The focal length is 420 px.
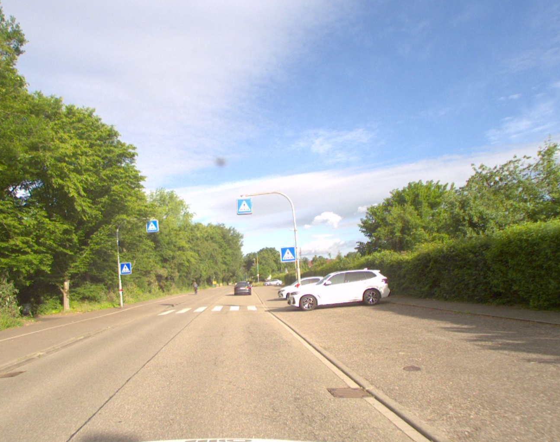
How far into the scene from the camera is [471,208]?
89.5ft

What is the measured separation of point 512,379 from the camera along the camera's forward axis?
610 centimetres

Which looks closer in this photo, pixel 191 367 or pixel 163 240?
pixel 191 367

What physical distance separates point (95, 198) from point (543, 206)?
23285mm

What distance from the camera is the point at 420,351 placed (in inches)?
336

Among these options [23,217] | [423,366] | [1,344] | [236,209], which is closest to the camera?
[423,366]

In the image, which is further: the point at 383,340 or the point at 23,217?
the point at 23,217

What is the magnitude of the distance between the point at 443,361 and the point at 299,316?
1029 centimetres

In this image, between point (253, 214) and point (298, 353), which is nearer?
point (298, 353)

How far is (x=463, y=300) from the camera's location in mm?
17049

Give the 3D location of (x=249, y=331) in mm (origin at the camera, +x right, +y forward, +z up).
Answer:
(-1010, 12841, -3417)

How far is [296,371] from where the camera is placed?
703 cm

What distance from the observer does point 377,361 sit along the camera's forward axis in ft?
25.3

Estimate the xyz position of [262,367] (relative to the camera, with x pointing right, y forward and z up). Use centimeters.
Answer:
(-33, 738, -262)

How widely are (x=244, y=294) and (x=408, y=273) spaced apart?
2418 centimetres

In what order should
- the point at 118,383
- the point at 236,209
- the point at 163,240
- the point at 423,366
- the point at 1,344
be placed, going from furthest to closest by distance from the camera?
the point at 163,240 → the point at 236,209 → the point at 1,344 → the point at 423,366 → the point at 118,383

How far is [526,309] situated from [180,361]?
10.6 m

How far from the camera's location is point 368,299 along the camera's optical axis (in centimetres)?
1968

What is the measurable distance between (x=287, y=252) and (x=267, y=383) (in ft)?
53.9

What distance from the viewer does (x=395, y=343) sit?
9454 mm

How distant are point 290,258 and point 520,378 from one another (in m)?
16.7

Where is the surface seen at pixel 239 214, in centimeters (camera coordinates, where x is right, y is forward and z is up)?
(-227, 2227, 27)

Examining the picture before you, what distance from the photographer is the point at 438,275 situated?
1894cm
